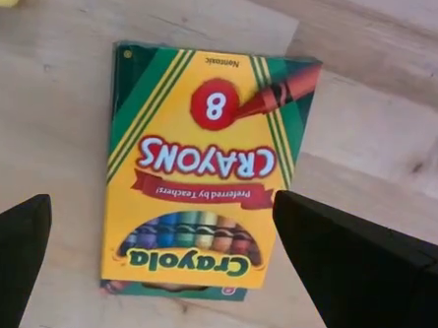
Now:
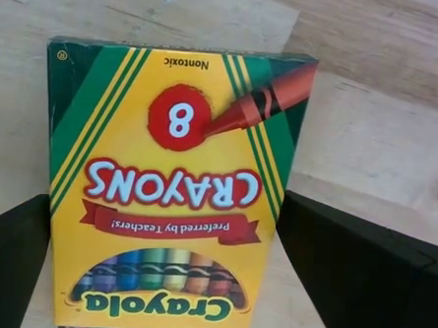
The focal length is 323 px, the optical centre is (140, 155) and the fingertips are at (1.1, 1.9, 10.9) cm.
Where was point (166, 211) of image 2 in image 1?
[200, 179]
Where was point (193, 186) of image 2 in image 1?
[223, 159]
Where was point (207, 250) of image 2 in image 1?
[231, 214]
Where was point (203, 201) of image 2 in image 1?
[230, 172]
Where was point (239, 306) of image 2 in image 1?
[255, 264]
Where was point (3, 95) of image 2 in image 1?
[65, 83]
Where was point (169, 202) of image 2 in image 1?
[203, 172]
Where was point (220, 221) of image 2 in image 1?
[243, 189]
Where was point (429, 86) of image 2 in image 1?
[401, 80]
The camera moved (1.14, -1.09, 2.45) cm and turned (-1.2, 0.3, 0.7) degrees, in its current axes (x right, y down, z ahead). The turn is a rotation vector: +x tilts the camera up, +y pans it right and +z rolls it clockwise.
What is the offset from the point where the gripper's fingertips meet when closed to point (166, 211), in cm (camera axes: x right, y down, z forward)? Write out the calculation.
Same point in image 1: (200, 179)
Lens distortion: small
Corrected for the turn = (200, 179) rotated by (1.2, -0.3, -0.7) degrees = (198, 171)
Parallax in y = 171 - 211 = -40 px
Pixels from centre = 171 - 155 = 16 px
Depth = (focal length * move down - pixels from centre * move ahead) / parallax = (323 * (-1.09) - 16 * 2.45) / (-40) = (-352.07 - 39.2) / (-40) = -391.27 / (-40) = 9.8 cm
Right of the camera = (x - centre x) * depth / focal length = (166 - 140) * 9.8 / 323 = 0.8 cm
Down from the camera = (y - centre y) * depth / focal length = (211 - 155) * 9.8 / 323 = 1.7 cm
From the fingertips = (right, down, depth) - fingertips = (0.8, 1.7, 9.8) - (1.1, 1.9, 10.9) = (-0.3, -0.2, -1.1) cm
Between the fingers? yes
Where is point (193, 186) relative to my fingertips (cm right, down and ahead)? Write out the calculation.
Same point in image 1: (223, 159)
Lens distortion: small
Corrected for the turn = (223, 159) rotated by (1.2, -0.3, -0.7) degrees = (221, 151)
Parallax in y = 151 - 186 = -35 px
Pixels from centre = 151 - 155 = -4 px
Depth = (focal length * move down - pixels from centre * move ahead) / parallax = (323 * (-1.09) - (-4) * 2.45) / (-35) = (-352.07 - (-9.8)) / (-35) = -342.27 / (-35) = 9.8 cm
Right of the camera = (x - centre x) * depth / focal length = (193 - 140) * 9.8 / 323 = 1.6 cm
Down from the camera = (y - centre y) * depth / focal length = (186 - 155) * 9.8 / 323 = 0.9 cm
From the fingertips = (right, down, depth) - fingertips = (1.6, 0.9, 9.8) - (1.1, 1.9, 10.9) = (0.5, -1.0, -1.1) cm
Between the fingers? maybe
